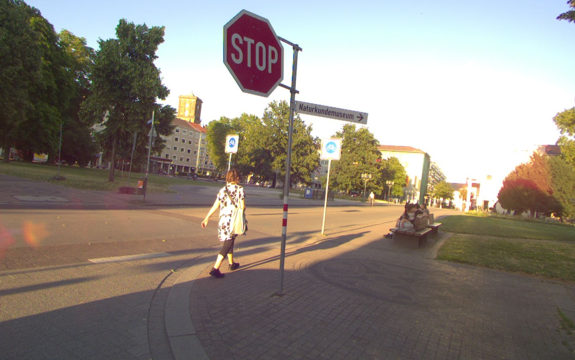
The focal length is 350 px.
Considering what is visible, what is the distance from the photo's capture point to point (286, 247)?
881 cm

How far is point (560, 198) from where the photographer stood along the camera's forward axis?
73.1 meters

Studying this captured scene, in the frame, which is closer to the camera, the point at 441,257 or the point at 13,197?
the point at 441,257

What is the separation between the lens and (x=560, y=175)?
73.6 metres

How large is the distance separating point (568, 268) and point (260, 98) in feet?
28.8

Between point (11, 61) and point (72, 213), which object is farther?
point (11, 61)

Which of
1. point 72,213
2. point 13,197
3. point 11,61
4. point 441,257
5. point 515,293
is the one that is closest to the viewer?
point 515,293

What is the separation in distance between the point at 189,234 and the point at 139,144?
12.5m

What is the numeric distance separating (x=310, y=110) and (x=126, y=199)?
12.9 meters

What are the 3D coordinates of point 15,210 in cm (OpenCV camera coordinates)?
(-690, 75, 866)

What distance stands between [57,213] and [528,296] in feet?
35.3

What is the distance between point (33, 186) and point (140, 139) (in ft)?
19.1

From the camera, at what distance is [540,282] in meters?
7.32

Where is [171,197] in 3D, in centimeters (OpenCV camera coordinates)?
(-642, 92, 1929)

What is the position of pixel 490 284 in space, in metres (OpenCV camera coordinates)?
(3.81, 1.90, 6.76)

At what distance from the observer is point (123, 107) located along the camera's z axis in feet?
64.9

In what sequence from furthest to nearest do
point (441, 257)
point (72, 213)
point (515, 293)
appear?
point (72, 213) → point (441, 257) → point (515, 293)

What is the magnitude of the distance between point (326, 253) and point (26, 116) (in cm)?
3442

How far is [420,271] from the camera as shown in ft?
24.2

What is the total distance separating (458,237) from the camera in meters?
13.8

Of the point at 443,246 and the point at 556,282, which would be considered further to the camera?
the point at 443,246

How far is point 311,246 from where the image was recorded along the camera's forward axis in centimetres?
926

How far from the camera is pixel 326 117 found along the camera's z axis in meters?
4.73
